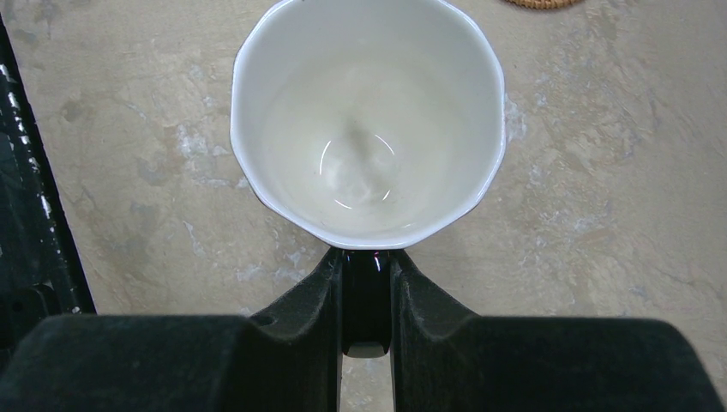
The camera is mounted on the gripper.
From the camera, how far is pixel x=586, y=190? No need to be exact.
0.23m
camera to pixel x=74, y=59 distance pls
No need to be exact.
0.23m
How do pixel x=238, y=350 and pixel x=168, y=174 compare, which is closer to the camera?
pixel x=238, y=350
